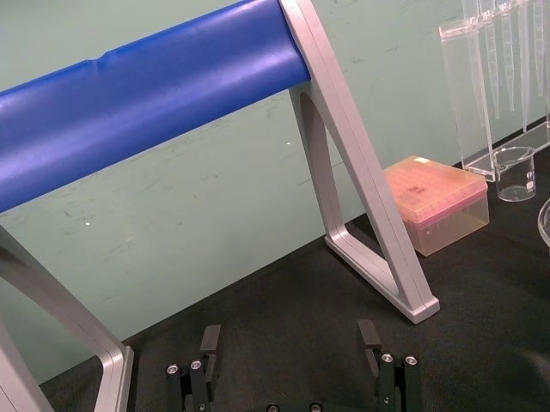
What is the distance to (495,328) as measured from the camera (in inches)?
9.33

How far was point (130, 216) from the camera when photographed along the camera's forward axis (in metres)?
0.626

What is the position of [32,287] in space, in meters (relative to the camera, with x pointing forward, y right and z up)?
(0.289, -0.211, -0.070)

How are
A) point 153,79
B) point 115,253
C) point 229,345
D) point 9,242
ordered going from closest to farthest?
1. point 153,79
2. point 9,242
3. point 229,345
4. point 115,253

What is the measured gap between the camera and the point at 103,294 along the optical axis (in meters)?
0.667

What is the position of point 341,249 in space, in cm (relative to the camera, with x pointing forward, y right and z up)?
(36.7, 6.8, -4.6)

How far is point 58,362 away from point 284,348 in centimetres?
62.2

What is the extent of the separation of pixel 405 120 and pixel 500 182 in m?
0.441

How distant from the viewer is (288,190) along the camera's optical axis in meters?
0.695

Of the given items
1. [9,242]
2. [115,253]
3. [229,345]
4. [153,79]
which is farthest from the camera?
[115,253]

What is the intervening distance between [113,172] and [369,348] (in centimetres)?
56.0

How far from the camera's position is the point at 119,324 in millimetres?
693

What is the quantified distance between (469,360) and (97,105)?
0.294 metres

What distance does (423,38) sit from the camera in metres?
0.688

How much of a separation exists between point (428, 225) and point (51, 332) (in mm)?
712

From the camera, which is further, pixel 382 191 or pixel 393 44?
pixel 393 44

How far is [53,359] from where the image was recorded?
0.677m

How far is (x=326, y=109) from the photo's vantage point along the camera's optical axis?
9.22 inches

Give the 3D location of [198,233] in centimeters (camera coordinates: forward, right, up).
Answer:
(67.4, -15.6, -5.3)

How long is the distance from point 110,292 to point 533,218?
2.250 feet

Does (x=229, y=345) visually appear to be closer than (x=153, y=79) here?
No

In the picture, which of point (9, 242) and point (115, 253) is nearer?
point (9, 242)

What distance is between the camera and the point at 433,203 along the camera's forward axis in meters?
0.295
